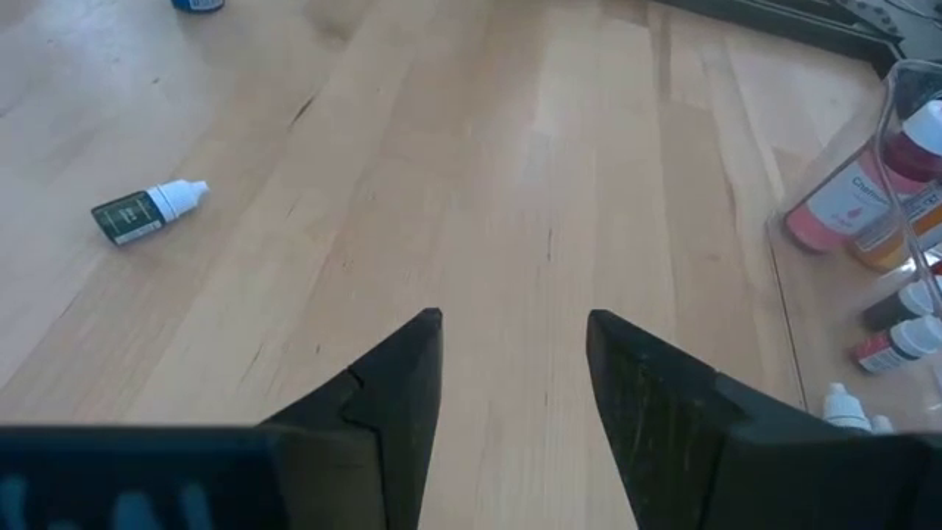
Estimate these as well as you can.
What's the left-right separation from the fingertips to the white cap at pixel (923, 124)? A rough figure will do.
right: 206 millimeters
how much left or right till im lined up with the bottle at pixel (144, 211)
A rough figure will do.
left: 159 millimeters
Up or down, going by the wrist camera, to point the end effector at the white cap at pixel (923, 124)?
up
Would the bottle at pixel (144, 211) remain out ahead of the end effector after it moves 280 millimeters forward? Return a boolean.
false
